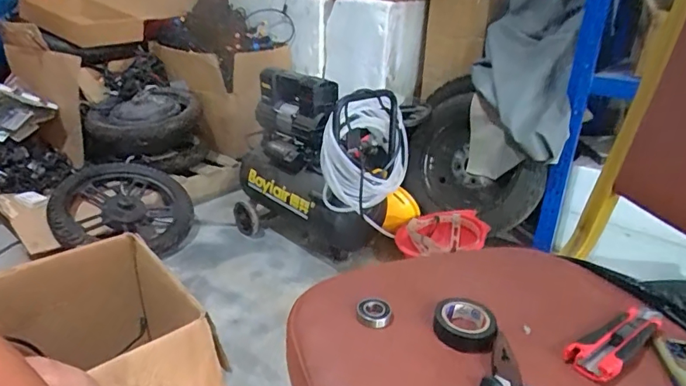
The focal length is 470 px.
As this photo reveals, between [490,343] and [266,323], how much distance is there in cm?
75.0

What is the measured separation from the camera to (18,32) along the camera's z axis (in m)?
1.59

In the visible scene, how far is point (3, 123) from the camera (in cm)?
149.2

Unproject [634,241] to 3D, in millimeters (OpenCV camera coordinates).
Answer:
(715, 118, 1146)

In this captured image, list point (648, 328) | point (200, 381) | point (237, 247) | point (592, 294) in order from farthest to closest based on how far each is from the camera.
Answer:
point (237, 247) → point (200, 381) → point (592, 294) → point (648, 328)

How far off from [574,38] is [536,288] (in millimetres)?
864

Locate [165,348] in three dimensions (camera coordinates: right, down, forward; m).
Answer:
(-0.245, 0.214, 0.643)

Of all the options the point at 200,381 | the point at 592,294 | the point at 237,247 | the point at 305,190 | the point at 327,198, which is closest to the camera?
the point at 592,294

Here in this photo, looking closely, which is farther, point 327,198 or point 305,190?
point 305,190

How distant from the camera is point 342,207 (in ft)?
3.72

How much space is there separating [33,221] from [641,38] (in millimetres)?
1646

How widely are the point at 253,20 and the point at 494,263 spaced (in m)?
1.59

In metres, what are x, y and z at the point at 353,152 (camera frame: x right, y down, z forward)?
(0.026, -0.103, 1.186)

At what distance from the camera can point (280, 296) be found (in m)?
1.20

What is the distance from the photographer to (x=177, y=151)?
1560 mm

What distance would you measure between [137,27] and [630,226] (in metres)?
1.80

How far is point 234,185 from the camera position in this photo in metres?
1.62

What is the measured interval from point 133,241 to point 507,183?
1009 millimetres

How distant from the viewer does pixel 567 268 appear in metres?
0.56

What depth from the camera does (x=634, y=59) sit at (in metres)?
1.18

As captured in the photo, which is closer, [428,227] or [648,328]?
[648,328]

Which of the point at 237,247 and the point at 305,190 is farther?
the point at 237,247

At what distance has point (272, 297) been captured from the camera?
1.20 metres
